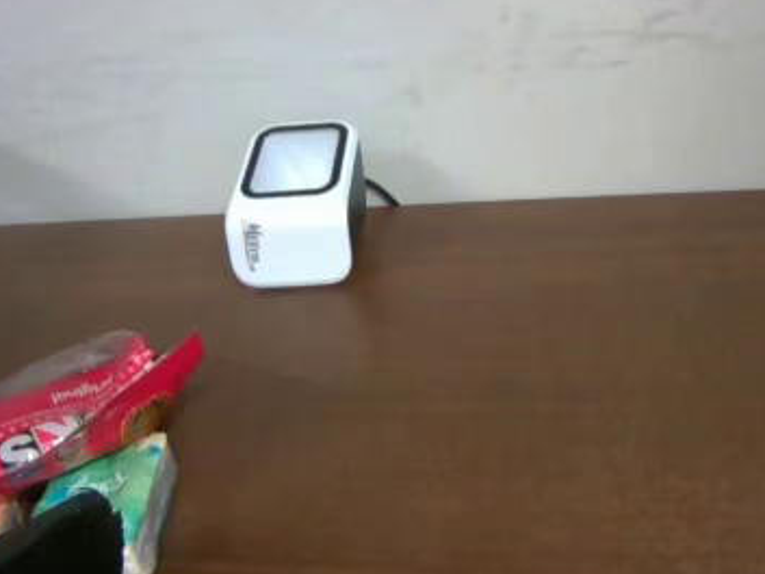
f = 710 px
Quick sanity check: is the packet located at (x=79, y=406) closer than 7 in to the end effector tips? Answer yes or no.
Answer: no
